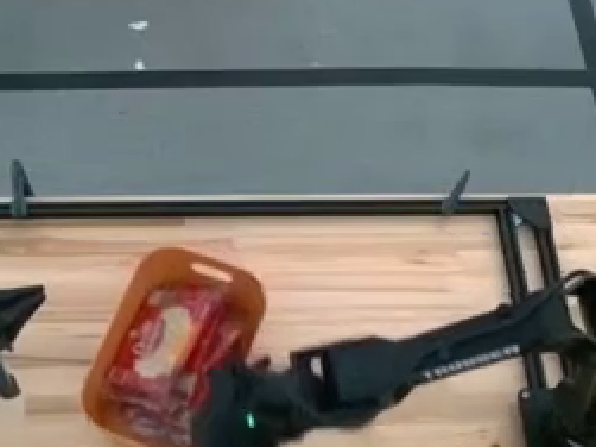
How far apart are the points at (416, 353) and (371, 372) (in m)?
0.045
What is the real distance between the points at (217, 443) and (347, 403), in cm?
15.0
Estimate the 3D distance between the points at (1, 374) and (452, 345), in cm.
46.3
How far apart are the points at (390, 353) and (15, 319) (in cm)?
41.7
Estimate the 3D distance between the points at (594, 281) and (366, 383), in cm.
23.1
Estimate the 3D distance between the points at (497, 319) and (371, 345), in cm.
11.7
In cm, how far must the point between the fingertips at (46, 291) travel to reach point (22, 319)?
4.2
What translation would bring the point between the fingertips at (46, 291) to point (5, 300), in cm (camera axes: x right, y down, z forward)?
-4.4, 1.1, -0.9
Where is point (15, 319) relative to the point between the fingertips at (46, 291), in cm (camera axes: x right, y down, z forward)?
-2.9, 3.3, -2.3
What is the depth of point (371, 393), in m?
0.709
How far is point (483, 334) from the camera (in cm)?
68.5
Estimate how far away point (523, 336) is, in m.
0.668
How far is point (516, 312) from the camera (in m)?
0.678
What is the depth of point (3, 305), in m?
0.875
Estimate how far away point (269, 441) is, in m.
0.807
